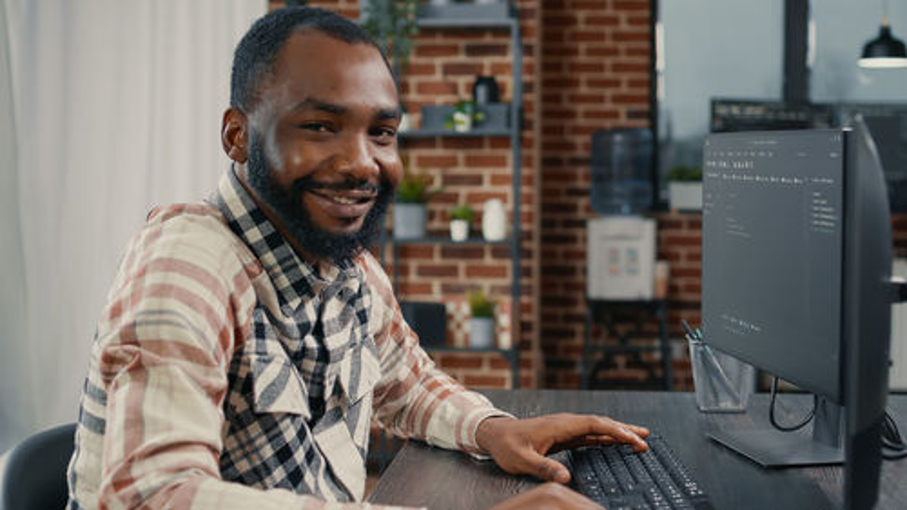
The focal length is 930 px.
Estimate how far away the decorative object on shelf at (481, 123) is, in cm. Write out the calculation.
Endpoints: (420, 117), (510, 117)
Physical size ≈ 36.3 cm
Size in pixels = 510 - 420 = 90 px
Distance = focal length * physical size / size in pixels = 930 * 36.3 / 90 = 375.1 cm
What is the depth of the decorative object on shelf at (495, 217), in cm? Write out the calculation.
Endpoints: (494, 198), (494, 242)
Physical size ≈ 17.7 cm
Size in pixels = 242 - 198 = 44 px
Distance = focal length * physical size / size in pixels = 930 * 17.7 / 44 = 374.1 cm
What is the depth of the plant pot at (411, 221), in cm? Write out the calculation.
Endpoints: (410, 203), (410, 239)
Physical size ≈ 14.9 cm
Size in pixels = 239 - 203 = 36 px
Distance = focal length * physical size / size in pixels = 930 * 14.9 / 36 = 384.9 cm
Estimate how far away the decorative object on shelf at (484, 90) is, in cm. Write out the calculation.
Endpoints: (483, 75), (483, 105)
Physical size ≈ 12.4 cm
Size in pixels = 105 - 75 = 30 px
Distance = focal length * physical size / size in pixels = 930 * 12.4 / 30 = 384.4 cm
